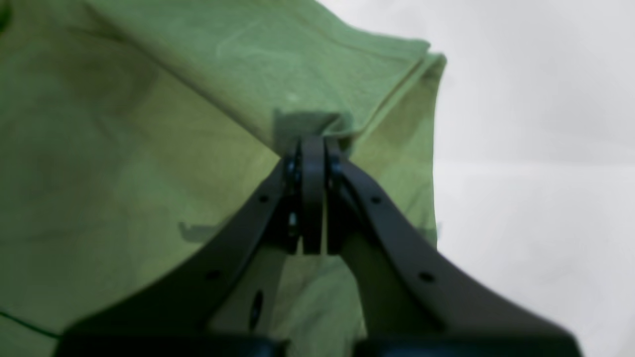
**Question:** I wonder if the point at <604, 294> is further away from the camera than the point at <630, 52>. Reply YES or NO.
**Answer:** YES

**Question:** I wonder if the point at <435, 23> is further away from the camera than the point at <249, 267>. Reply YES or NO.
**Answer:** YES

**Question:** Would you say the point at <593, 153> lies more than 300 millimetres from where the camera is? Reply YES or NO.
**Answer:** NO

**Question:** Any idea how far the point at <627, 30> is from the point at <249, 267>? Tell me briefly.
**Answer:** Straight-line distance, the point at <627, 30> to the point at <249, 267>: 279 millimetres.

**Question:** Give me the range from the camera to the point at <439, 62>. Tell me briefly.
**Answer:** In camera coordinates, the point at <439, 62> has a depth of 177 millimetres.

